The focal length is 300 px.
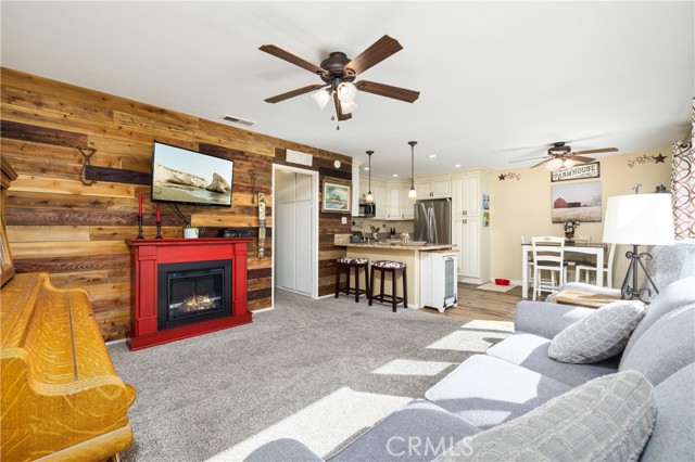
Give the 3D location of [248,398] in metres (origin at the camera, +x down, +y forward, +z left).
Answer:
(1.12, 2.02, 0.66)

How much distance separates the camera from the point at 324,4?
1.80 m

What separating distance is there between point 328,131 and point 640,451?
4004 mm

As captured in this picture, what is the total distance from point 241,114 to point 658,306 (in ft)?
12.2

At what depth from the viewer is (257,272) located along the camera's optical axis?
13.6 feet

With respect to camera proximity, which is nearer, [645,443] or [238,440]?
[645,443]

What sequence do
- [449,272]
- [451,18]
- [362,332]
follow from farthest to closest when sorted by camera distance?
[449,272] → [362,332] → [451,18]

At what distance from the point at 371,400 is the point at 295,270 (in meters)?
3.56

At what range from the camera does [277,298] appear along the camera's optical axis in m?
4.96

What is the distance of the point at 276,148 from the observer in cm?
434

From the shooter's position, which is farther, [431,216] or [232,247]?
[431,216]

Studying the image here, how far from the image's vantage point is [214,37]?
6.94 feet

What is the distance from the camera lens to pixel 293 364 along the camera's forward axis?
99.1 inches

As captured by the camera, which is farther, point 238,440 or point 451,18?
point 451,18

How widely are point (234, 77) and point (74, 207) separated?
1887 mm

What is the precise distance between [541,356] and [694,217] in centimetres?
324

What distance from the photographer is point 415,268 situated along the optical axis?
14.3 feet

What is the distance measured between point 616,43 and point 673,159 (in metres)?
3.48

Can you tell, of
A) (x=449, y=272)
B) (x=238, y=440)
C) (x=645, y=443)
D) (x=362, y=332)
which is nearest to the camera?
(x=645, y=443)

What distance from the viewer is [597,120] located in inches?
143

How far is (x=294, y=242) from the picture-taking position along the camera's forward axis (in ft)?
17.6

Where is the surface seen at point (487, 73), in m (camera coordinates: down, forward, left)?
(-1.34, 2.57, -1.18)

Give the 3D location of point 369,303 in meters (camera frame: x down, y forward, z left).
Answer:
(1.07, 4.50, -0.33)
